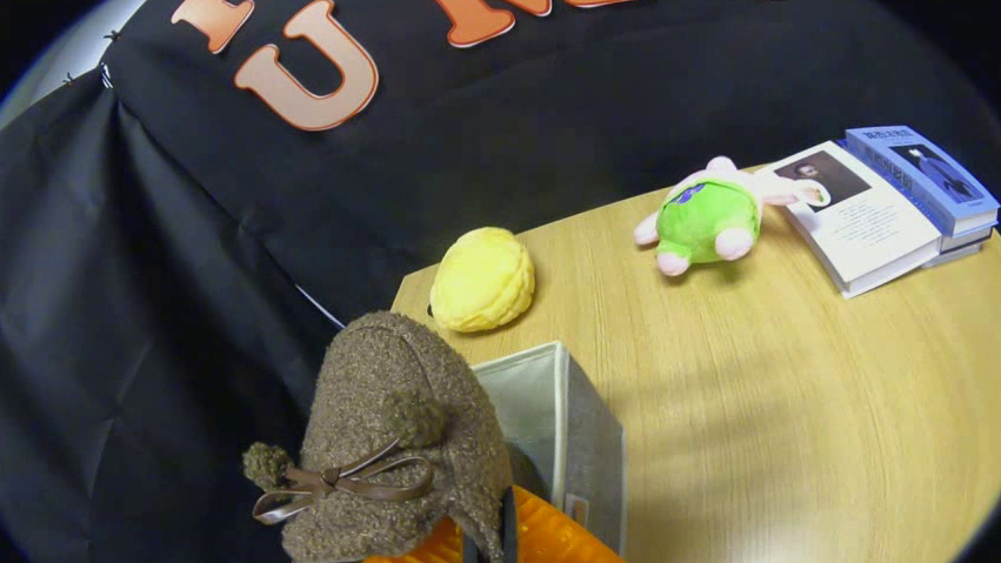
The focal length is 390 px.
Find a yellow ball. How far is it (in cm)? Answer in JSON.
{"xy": [484, 280], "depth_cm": 49.9}
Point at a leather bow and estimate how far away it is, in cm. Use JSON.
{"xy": [347, 476], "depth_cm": 11.4}
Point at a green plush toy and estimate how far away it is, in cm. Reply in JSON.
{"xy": [702, 223], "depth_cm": 35.2}
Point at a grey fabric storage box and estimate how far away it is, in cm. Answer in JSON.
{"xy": [561, 427], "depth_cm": 21.3}
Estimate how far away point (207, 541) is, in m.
0.53
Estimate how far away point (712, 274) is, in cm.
41.6
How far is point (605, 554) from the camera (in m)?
0.09
